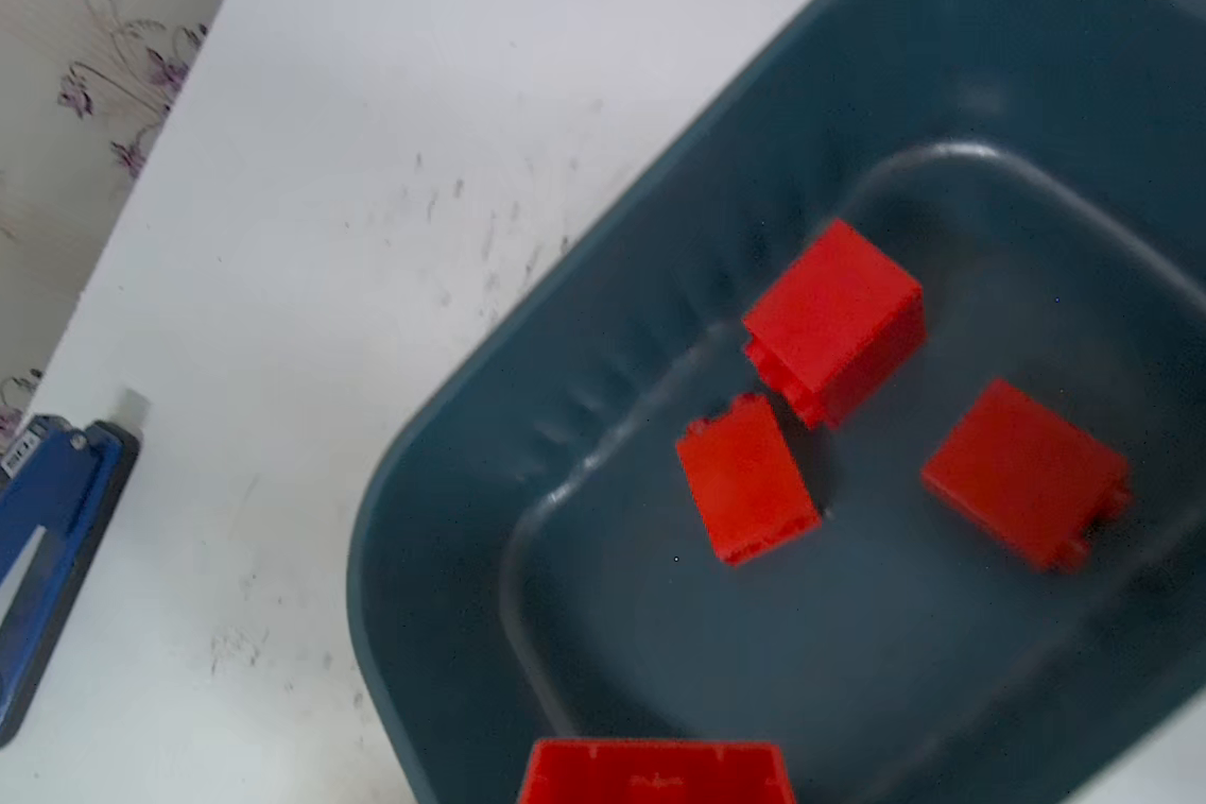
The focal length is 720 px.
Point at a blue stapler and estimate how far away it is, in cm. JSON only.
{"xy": [36, 513], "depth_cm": 32.7}
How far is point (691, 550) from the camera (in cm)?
23.2
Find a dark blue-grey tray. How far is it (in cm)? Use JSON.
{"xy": [1198, 239], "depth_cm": 18.4}
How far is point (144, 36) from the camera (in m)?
0.435
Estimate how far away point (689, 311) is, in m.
0.233
